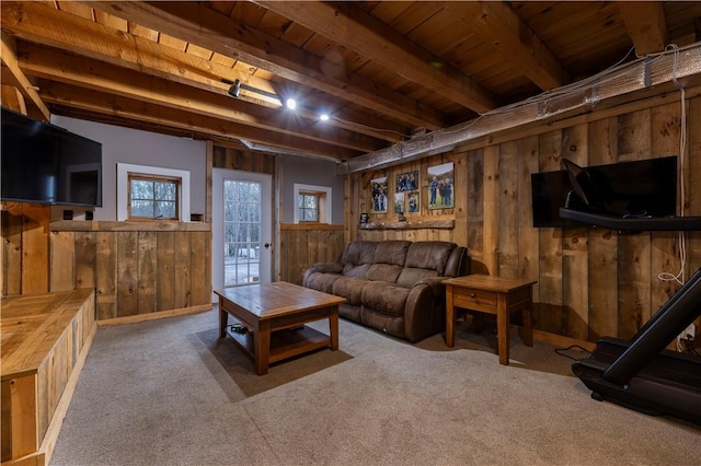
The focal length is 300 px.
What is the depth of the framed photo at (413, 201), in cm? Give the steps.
Edge pixels: (413, 190), (413, 212)
Physical size ≈ 31.8 cm
Size in the image = 212 - 190 = 22 px
Distance = focal length · physical size / size in the image = 300 · 31.8 / 22 = 433.6 cm
